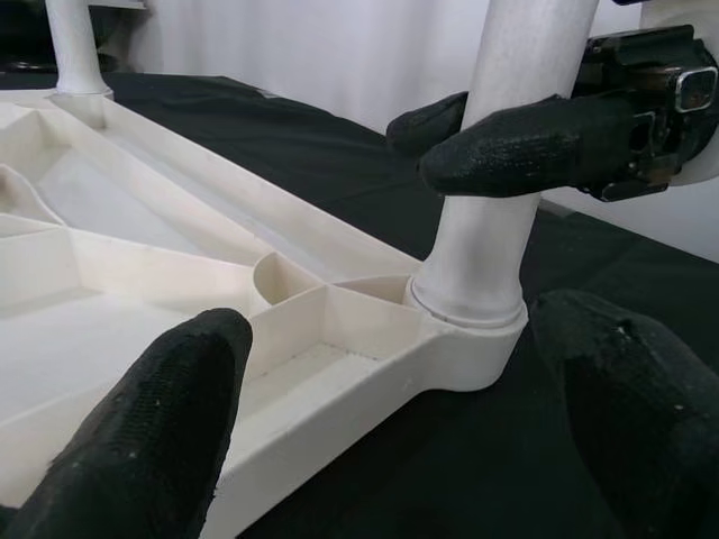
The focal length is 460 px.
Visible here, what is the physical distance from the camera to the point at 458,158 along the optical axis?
138mm

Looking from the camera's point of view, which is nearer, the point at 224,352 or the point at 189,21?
the point at 224,352

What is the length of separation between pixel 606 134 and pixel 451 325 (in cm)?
10.0

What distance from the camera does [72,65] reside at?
1.426 ft

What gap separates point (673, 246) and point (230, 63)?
772mm

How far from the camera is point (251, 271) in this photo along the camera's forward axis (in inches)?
8.75

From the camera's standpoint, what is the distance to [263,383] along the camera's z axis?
199 mm

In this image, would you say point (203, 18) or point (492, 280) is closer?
point (492, 280)

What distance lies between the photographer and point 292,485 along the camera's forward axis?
0.161 metres

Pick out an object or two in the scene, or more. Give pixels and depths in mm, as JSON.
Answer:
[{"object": "socket", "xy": [472, 325], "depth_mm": 206}]

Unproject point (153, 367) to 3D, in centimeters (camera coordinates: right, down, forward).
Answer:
(-3.3, 1.5, 7.1)

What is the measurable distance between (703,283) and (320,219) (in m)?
0.319

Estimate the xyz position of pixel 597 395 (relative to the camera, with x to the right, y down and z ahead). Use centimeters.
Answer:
(3.9, 2.1, 7.5)

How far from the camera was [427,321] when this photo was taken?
20.8 centimetres

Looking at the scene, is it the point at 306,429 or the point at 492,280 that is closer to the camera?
the point at 306,429

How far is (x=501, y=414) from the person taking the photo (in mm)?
217

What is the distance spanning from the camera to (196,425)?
0.070 m

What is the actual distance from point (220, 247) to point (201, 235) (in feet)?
0.065
